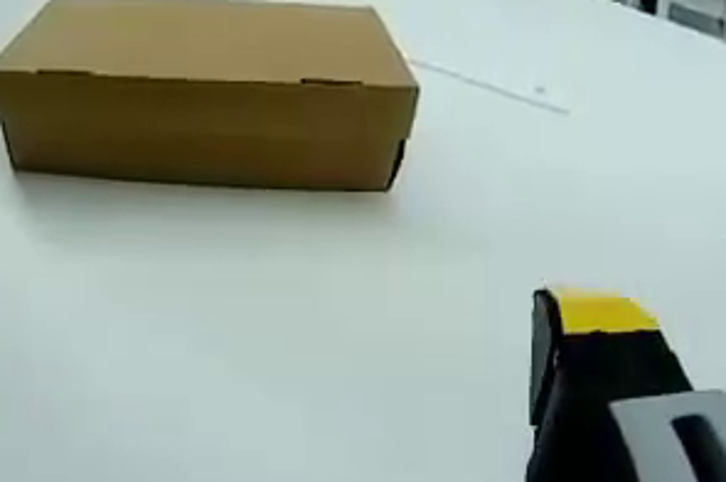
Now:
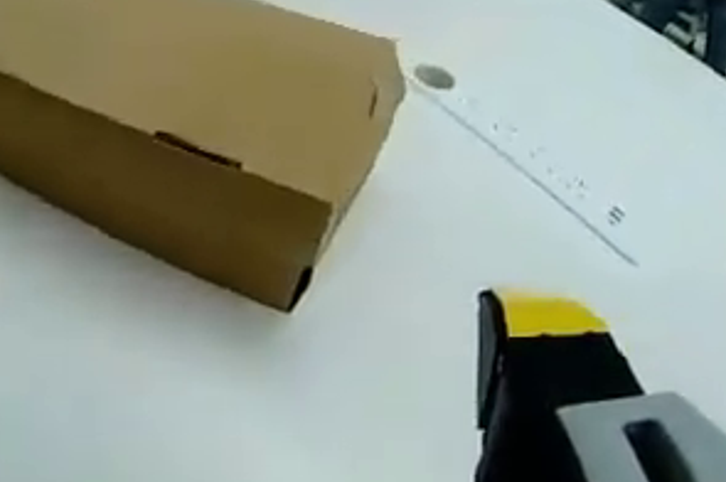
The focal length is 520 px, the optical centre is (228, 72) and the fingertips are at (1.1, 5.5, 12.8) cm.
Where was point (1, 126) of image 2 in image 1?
[123, 129]
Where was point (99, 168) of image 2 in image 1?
[230, 128]
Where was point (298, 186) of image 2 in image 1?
[397, 84]
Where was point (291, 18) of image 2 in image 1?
[291, 5]
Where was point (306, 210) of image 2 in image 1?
[404, 97]
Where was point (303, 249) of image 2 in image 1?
[401, 129]
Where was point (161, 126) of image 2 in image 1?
[296, 77]
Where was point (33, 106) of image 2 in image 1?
[166, 99]
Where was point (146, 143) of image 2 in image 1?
[291, 91]
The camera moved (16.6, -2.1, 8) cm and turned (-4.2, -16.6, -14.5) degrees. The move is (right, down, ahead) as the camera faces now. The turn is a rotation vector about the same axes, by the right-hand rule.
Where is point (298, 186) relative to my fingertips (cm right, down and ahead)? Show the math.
In image 1: (397, 84)
Lens distortion: small
Corrected for the turn = (397, 84) rotated by (4.2, 16.6, 14.5) degrees = (579, 114)
Disparity in x = 579 - 298 = 281 px
Pixels from centre = 579 - 228 = 351 px
Depth = (focal length × move right - pixels from centre × move ahead) / disparity = (520 × 16.6 - 351 × 8) / 281 = (8632 - 2808) / 281 = 5824 / 281 = 20.7 cm
Right of the camera ≈ 2.9 cm
Down from the camera ≈ 4.7 cm
Offset = (right, down, depth) - fingertips = (2.9, 4.7, 20.7) - (1.1, 5.5, 12.8) = (1.8, -0.8, 7.9) cm
Would the fingertips close on that exact spot? no
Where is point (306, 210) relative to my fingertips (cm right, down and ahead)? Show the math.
In image 1: (404, 97)
Lens distortion: small
Corrected for the turn = (404, 97) rotated by (4.2, 16.6, 14.5) degrees = (584, 131)
Disparity in x = 584 - 306 = 278 px
Pixels from centre = 584 - 228 = 356 px
Depth = (focal length × move right - pixels from centre × move ahead) / disparity = (520 × 16.6 - 356 × 8) / 278 = (8632 - 2848) / 278 = 5784 / 278 = 20.8 cm
Right of the camera ≈ 3.2 cm
Down from the camera ≈ 5.7 cm
Offset = (right, down, depth) - fingertips = (3.2, 5.7, 20.8) - (1.1, 5.5, 12.8) = (2.1, 0.2, 8.0) cm
Would the fingertips close on that exact spot? no
